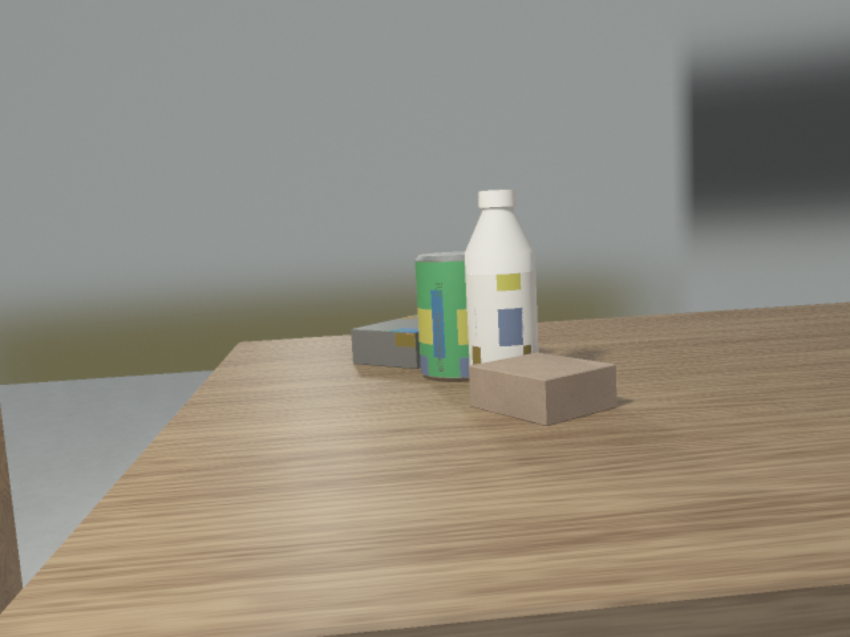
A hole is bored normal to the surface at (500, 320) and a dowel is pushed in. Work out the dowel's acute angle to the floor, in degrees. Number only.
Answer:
0
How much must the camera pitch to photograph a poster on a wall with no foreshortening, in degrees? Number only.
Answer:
7
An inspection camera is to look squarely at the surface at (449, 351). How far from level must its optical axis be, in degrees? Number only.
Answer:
0
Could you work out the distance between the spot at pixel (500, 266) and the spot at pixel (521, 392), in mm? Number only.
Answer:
116
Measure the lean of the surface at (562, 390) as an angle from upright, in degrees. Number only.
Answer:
0
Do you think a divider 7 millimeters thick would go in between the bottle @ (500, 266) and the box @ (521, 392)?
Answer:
No.
